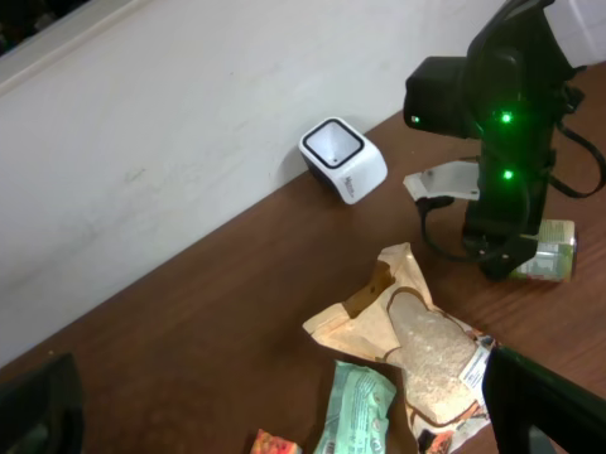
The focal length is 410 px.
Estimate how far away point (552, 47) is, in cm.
26.3
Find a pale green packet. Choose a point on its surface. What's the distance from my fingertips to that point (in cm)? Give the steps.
Where the fingertips would meet: at (281, 372), depth ≈ 9.5 cm
Pale green packet: at (364, 391), depth ≈ 41.7 cm
Forward = object depth - fingertip depth = 41.7 - 9.5 = 32.2 cm
Right of the fingertips ≈ 8.2 cm
Down from the fingertips ≈ 13.4 cm
Distance = √(forward² + right² + down²) = √(32.2² + 8.2² + 13.4²) = 35.8 cm
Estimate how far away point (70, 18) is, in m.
0.520
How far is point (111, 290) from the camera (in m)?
0.741
